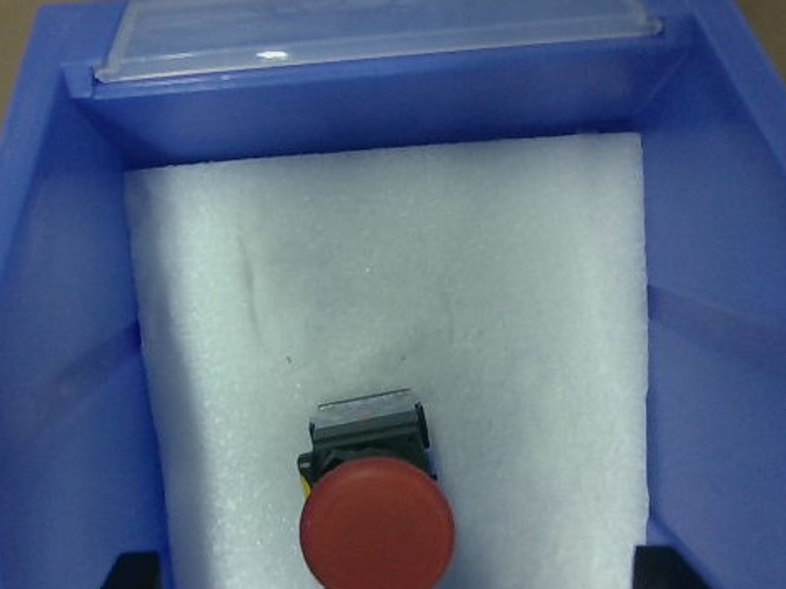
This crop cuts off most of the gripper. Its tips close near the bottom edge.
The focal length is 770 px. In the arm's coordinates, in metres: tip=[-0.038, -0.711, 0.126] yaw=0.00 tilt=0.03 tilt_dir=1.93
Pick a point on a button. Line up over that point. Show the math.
Button: at (377, 529)
Spot straight below the gripper: (384, 520)
Error right in the picture ≈ -0.002 m
Error up in the picture ≈ -0.002 m
Picture right, in the arm's axes = (cos(yaw), sin(yaw)) = (cos(0.00), sin(0.00)) = (1.000, 0.000)
Picture up, in the arm's axes = (-sin(yaw), cos(yaw)) = (0.000, 1.000)
Move = error right × picture right + error up × picture up = -0.002 × (1.000, 0.000) + (-0.002) × (0.000, 1.000) = (-0.002, -0.002) m
New position = tip + move = (-0.038, -0.711) + (-0.002, -0.002) = (-0.040, -0.713) m
Length of the move = √((-0.002)² + (-0.002)²) = 0.003 m
Lined up before the move (within 0.02 m)? 0.003 < 0.02, so yes
